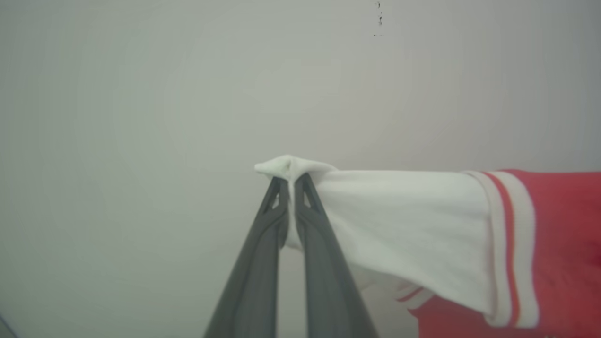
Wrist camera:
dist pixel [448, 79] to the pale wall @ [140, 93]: 45.3 centimeters
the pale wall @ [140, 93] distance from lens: 34.1 centimeters
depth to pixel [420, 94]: 32.0 centimeters
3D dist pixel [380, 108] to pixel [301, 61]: 13.1 centimeters
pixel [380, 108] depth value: 32.9 centimeters
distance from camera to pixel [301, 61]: 31.5 centimeters
